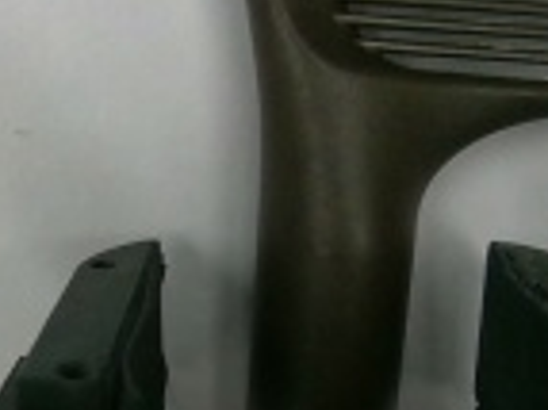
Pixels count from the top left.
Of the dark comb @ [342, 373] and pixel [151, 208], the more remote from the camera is pixel [151, 208].
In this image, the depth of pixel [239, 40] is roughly 10.2 cm.
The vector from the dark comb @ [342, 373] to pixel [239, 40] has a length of 4.2 cm.
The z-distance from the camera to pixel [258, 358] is 8.7 cm.
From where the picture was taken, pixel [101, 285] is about 8.3 cm away.
